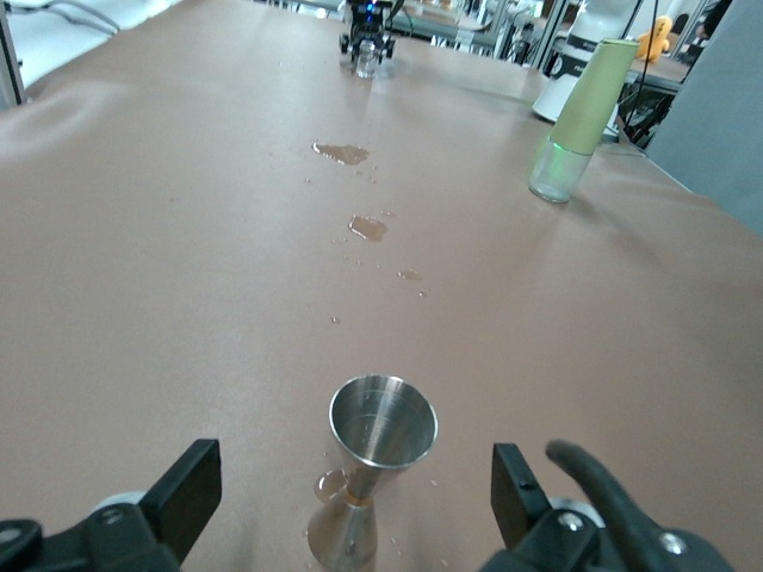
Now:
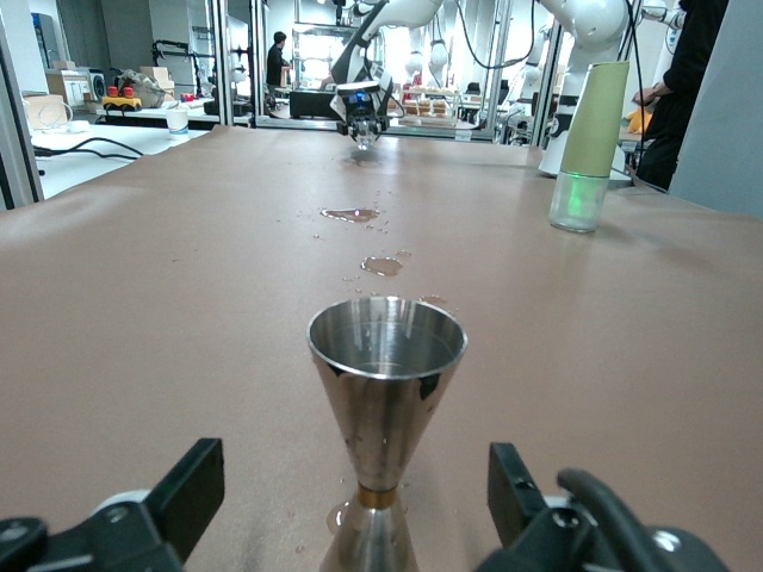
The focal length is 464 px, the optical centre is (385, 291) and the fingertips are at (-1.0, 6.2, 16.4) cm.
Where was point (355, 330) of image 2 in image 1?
[359, 396]
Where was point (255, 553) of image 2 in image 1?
[254, 512]
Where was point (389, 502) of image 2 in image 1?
[366, 503]
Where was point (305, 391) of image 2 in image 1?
[299, 368]
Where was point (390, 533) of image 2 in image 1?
[364, 519]
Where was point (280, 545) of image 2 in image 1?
[277, 505]
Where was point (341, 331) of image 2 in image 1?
[349, 399]
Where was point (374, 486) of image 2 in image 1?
[357, 495]
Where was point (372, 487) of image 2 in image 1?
[355, 495]
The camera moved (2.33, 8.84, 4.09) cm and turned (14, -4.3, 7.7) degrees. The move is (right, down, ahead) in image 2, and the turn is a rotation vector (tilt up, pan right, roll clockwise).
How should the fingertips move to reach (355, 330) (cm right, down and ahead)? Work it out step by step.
Same point in image 1: (359, 396)
Lens distortion: small
Corrected for the turn = (359, 396) rotated by (-14, 4.3, -7.7) degrees = (417, 525)
Parallax in y = 525 - 330 = 195 px
Pixels from centre = 525 - 291 = 234 px
Depth = (focal length * move down - pixels from centre * move ahead) / parallax = (464 * 8.84 - 234 * 4.09) / 195 = (4101.76 - 957.06) / 195 = 3144.7 / 195 = 16.1 cm
Right of the camera = (x - centre x) * depth / focal length = (355 - 385) * 16.1 / 464 = -1.0 cm
Down from the camera = (y - centre y) * depth / focal length = (330 - 291) * 16.1 / 464 = 1.4 cm
From the fingertips = (right, down, depth) - fingertips = (-1.0, 1.4, 16.1) - (-1.0, 6.2, 16.4) = (0.0, -4.8, -0.3) cm
Between the fingers? no
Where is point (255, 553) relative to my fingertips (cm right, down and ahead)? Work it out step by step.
Same point in image 1: (254, 512)
Lens distortion: small
Corrected for the turn = (254, 512) rotated by (-14, 4.3, -7.7) degrees = (315, 684)
Parallax in y = 684 - 553 = 131 px
Pixels from centre = 684 - 291 = 393 px
Depth = (focal length * move down - pixels from centre * move ahead) / parallax = (464 * 8.84 - 393 * 4.09) / 131 = (4101.76 - 1607.37) / 131 = 2494.39 / 131 = 19.0 cm
Right of the camera: about -5.4 cm
Down from the camera: about 10.9 cm
From the fingertips = (right, down, depth) - fingertips = (-5.4, 10.9, 19.0) - (-1.0, 6.2, 16.4) = (-4.4, 4.7, 2.6) cm
Between the fingers? no
